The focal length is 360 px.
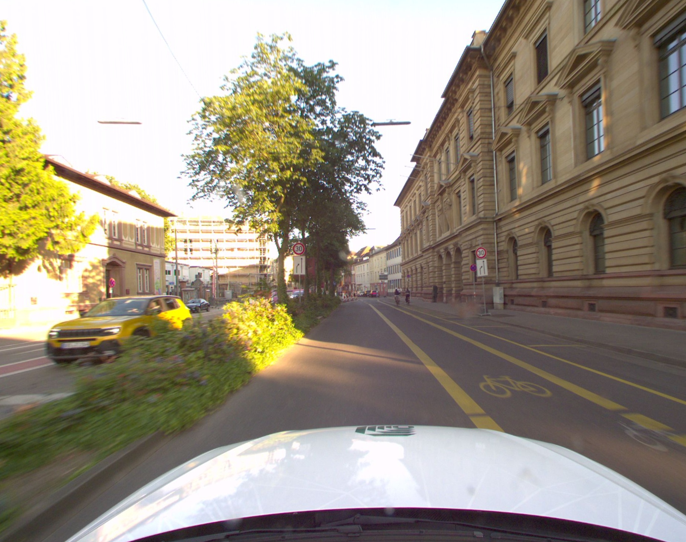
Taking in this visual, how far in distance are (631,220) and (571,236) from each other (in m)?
3.32

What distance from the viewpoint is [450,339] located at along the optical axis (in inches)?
412

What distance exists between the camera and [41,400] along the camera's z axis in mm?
3667

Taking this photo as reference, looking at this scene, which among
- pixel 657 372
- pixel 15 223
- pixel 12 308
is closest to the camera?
pixel 657 372

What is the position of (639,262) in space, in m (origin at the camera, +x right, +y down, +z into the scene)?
(9.85, -0.30, 10.90)

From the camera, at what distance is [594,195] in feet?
42.9

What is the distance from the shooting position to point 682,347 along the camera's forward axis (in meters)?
7.14

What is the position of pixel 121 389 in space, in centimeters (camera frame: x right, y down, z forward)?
(-246, 133, 427)

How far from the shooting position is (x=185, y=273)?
162 ft

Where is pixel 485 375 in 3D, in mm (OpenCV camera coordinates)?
(2548, 1829, 6060)

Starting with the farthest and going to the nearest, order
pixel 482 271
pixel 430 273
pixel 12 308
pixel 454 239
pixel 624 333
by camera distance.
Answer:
1. pixel 430 273
2. pixel 454 239
3. pixel 12 308
4. pixel 482 271
5. pixel 624 333

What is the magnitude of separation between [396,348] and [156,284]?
116ft

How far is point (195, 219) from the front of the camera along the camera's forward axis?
83657 mm

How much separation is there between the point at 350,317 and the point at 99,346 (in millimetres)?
12134

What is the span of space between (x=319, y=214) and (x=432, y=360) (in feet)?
48.3

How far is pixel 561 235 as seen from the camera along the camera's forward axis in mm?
15187

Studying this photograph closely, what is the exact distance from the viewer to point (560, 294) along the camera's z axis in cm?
1513

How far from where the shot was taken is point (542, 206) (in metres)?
16.8

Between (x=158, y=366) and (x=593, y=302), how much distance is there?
14.8 meters

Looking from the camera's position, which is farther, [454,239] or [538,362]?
[454,239]

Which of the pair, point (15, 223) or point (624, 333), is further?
point (15, 223)

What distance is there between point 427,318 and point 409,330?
17.6 ft

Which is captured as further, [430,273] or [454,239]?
[430,273]
